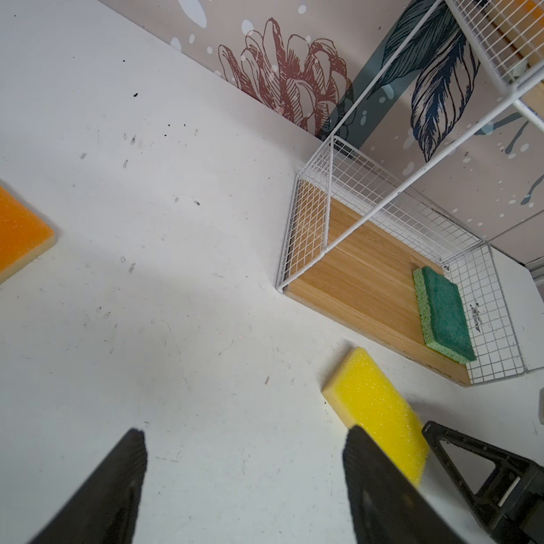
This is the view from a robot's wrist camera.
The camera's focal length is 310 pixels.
Query: Relative to the green sponge at pixel (440, 303), is a leftward gripper move in the camera view a move toward or away from it?
(a) away from
(b) toward
Result: a
Query: Is the claim 'the yellow sponge at pixel (367, 403) is not on the right side of the photo' correct?
(a) no
(b) yes
Result: a
Query: If a right-to-left scan line sweeps across the photo, does it pass the gripper after or before the yellow sponge at pixel (367, 403)?
(a) after
(b) before
Result: a
